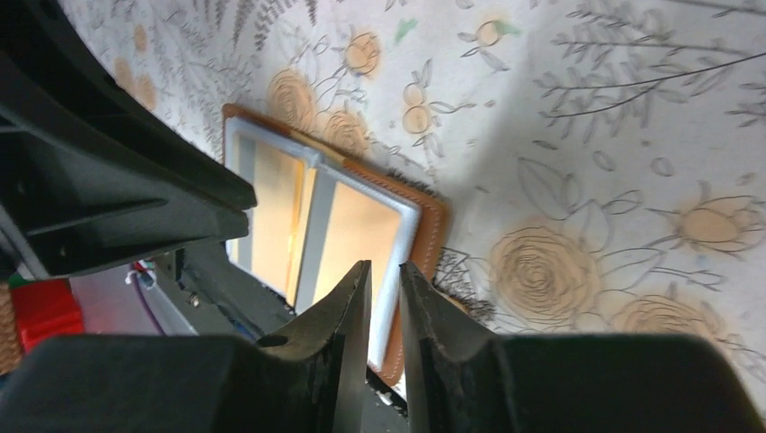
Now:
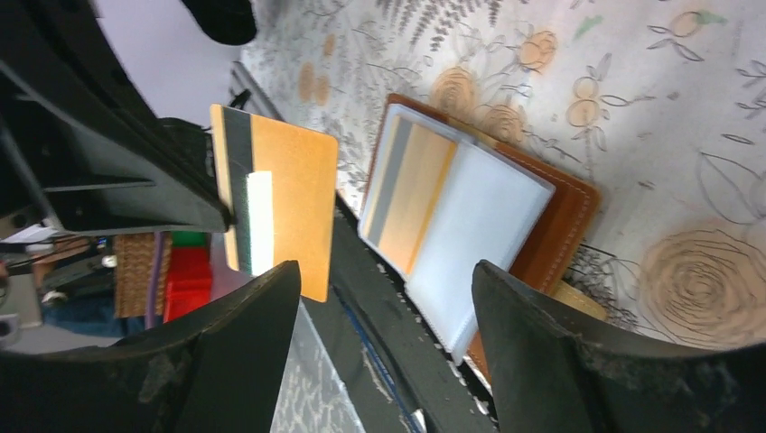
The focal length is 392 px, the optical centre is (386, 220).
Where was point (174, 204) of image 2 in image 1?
moved
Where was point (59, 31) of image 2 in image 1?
moved
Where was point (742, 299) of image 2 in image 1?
[566, 282]
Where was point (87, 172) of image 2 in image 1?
moved
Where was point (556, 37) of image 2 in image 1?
[378, 40]
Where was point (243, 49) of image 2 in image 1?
hidden
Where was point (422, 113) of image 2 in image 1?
[262, 127]
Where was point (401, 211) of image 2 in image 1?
[265, 229]
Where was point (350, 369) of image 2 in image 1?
hidden
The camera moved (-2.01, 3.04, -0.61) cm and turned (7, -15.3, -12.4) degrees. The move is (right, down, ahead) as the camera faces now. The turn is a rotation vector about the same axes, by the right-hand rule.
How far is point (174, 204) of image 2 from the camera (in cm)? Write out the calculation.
Match in image 1: it moved, so can't triangulate
Estimated depth ~ 17.3 cm
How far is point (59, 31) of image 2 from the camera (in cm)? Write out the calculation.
Match in image 1: it moved, so can't triangulate
Estimated depth ~ 15.6 cm
